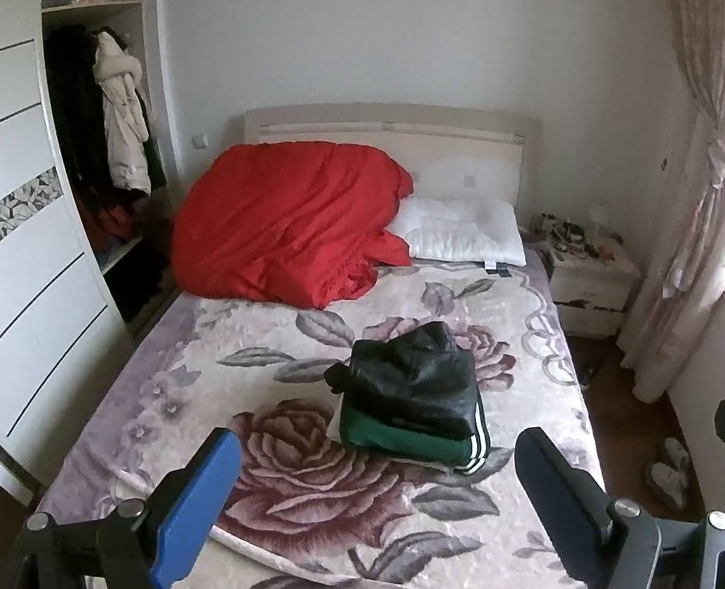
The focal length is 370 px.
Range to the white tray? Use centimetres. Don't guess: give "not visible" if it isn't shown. not visible
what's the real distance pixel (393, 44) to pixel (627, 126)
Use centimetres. 122 cm
